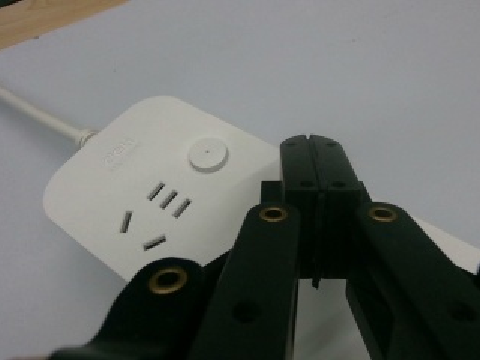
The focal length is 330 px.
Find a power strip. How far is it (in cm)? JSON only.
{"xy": [153, 192], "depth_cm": 11.6}
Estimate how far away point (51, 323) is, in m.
0.125
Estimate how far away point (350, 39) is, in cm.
20.4
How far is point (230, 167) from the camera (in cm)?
12.1
